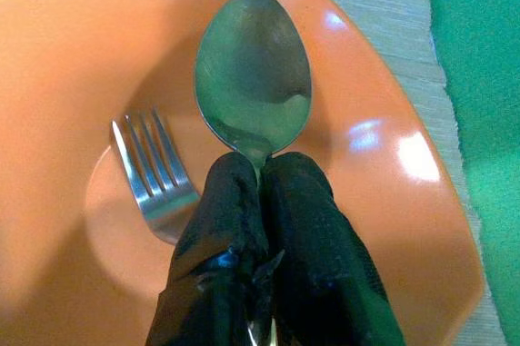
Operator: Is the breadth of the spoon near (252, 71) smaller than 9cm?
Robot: Yes
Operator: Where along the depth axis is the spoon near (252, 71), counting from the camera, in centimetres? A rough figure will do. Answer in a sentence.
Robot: The spoon near (252, 71) appears at a camera distance of 13cm.
